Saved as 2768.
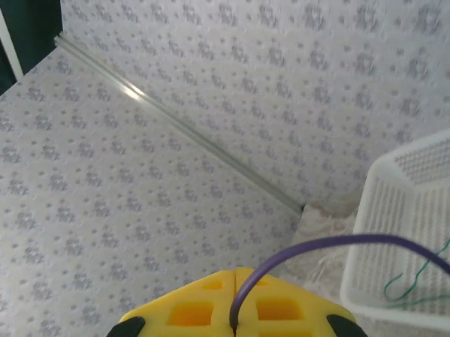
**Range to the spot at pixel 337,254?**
I'd estimate 73.5 centimeters.

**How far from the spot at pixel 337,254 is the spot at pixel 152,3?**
My estimate is 73.7 centimeters.

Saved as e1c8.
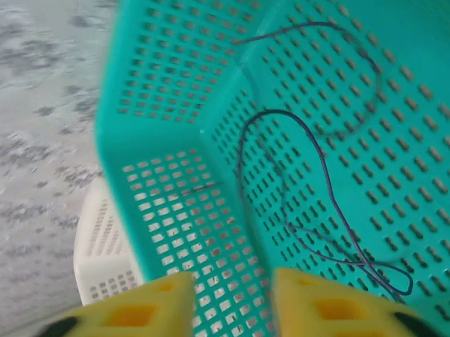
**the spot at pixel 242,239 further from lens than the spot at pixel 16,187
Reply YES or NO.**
NO

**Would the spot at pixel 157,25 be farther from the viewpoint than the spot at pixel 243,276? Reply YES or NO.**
NO

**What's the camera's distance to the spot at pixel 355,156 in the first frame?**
Somewhere near 74.1 centimeters.

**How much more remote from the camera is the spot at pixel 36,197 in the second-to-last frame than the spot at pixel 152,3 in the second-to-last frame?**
10.1 centimeters farther.

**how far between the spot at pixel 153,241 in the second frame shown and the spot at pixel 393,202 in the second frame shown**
approx 18.4 centimeters

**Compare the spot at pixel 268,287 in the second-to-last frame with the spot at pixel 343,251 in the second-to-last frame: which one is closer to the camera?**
It's the spot at pixel 268,287 in the second-to-last frame.

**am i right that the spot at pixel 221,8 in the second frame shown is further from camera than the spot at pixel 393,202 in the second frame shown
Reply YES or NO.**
YES

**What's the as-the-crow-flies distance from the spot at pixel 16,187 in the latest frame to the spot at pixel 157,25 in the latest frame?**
They're about 24.2 centimeters apart.

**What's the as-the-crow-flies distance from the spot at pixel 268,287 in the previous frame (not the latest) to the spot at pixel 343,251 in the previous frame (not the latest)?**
The distance is about 73.0 centimeters.

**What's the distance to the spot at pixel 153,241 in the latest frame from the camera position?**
About 24.9 centimeters.

